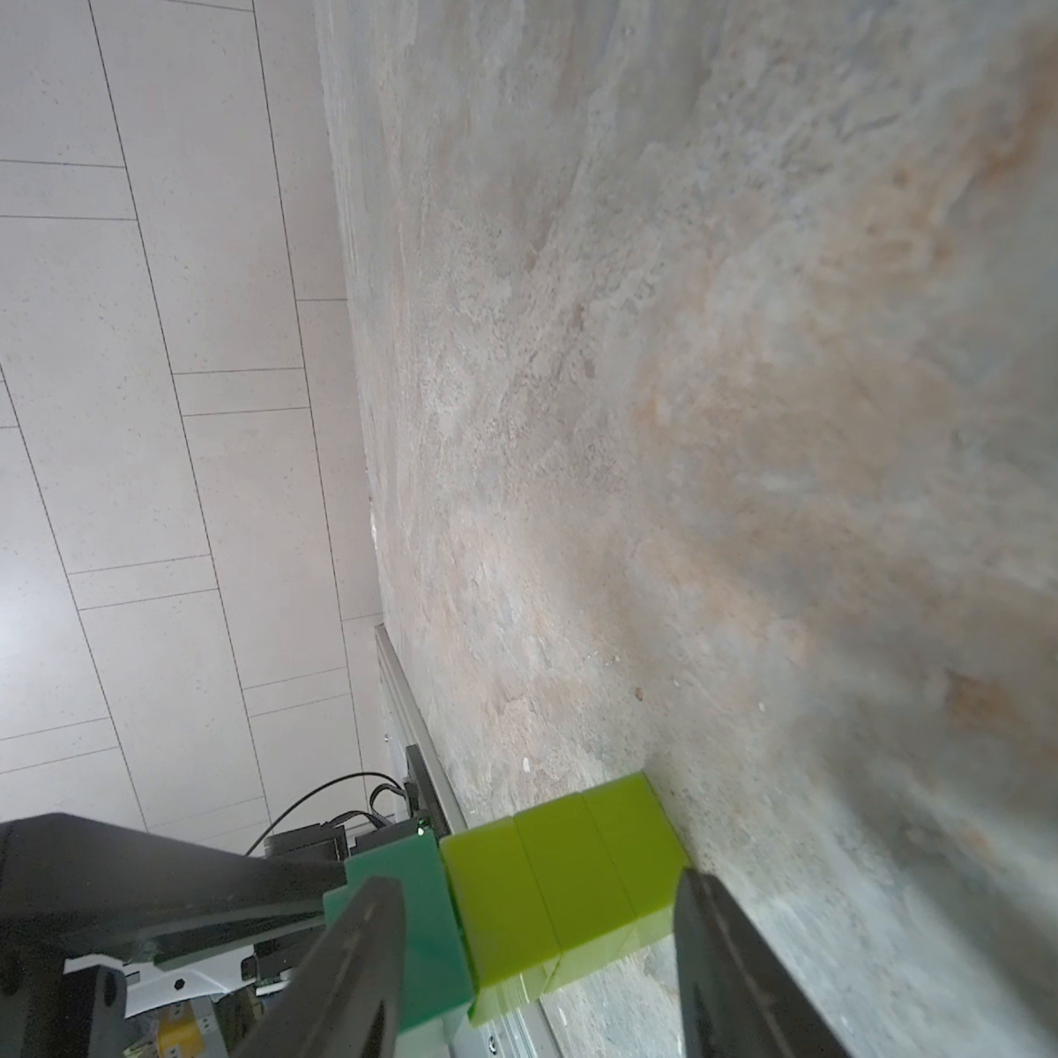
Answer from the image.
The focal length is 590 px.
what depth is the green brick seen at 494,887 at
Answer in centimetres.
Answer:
about 14 cm
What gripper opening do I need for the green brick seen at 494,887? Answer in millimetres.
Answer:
about 19 mm
